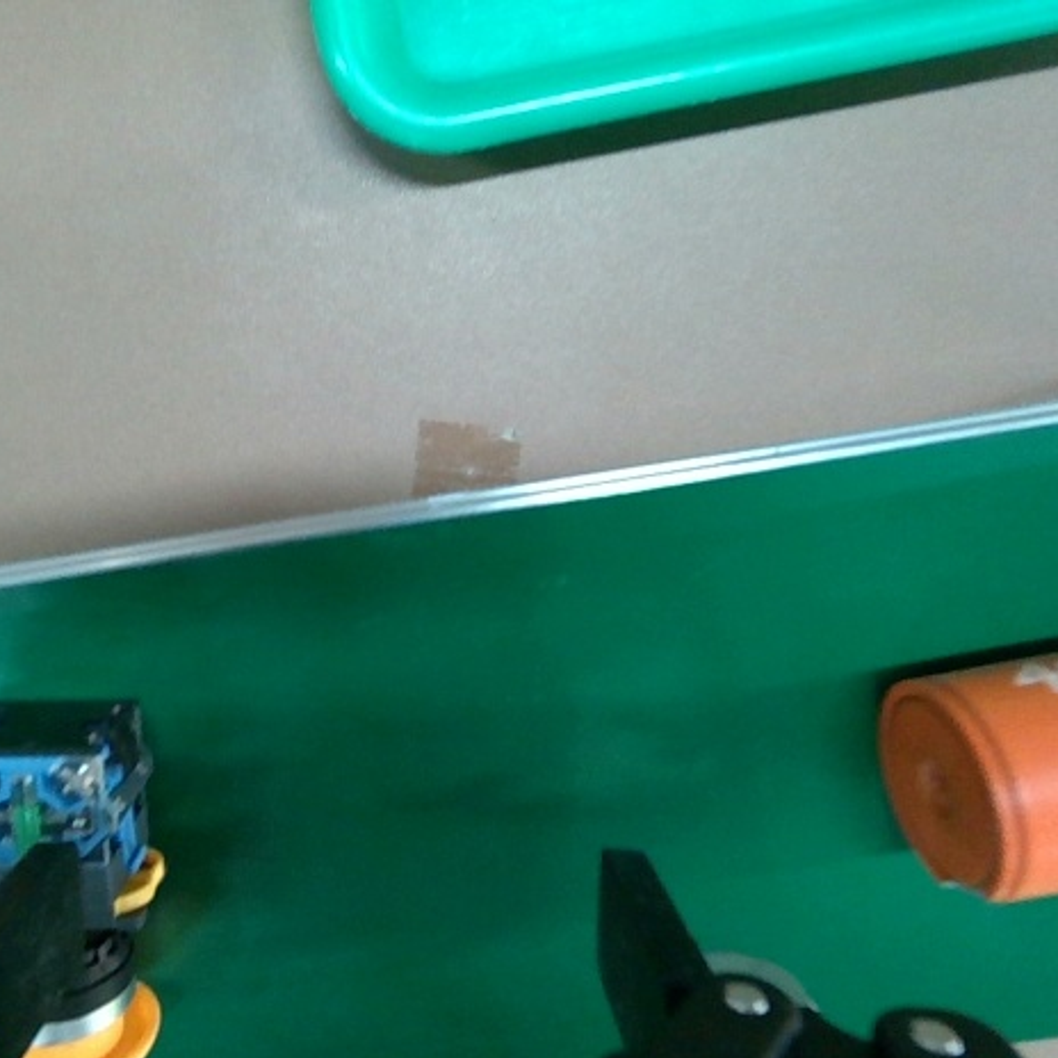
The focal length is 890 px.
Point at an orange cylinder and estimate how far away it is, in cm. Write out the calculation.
Position in the image: (1006, 758)
Opposite edges: (998, 664), (1040, 895)
Apparent size = √((1040 - 998)² + (895 - 664)²) = 235 px
Actual size ≈ 4.3 cm
Depth = focal length × actual size / apparent size = 890 × 4.3 / 235 = 16.3 cm
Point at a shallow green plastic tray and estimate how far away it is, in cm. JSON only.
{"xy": [434, 74], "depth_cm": 22.9}
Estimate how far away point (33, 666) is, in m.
0.193
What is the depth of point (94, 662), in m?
0.193
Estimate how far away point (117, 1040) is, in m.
0.174
